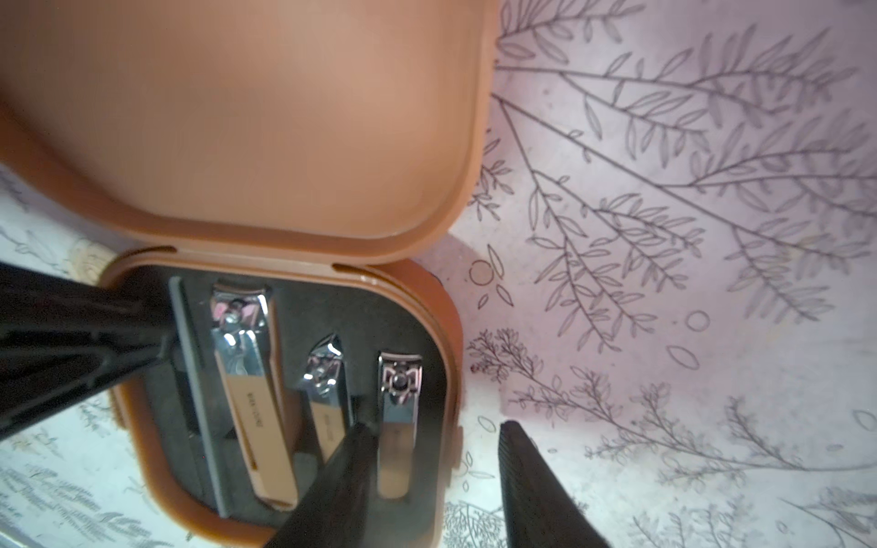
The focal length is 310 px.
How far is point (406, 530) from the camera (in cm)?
11.1
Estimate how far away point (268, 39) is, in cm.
7.0
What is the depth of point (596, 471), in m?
0.109
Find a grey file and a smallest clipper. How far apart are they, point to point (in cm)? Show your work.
Grey file: pixel (198, 403), depth ≈ 10.1 cm
Smallest clipper: pixel (398, 413), depth ≈ 9.4 cm
Offset across the image ≈ 6.7 cm
Depth offset = 10.1 - 9.4 = 0.7 cm
Distance = √(offset across the image² + depth offset²) = √(6.7² + 0.7²) = 6.7 cm
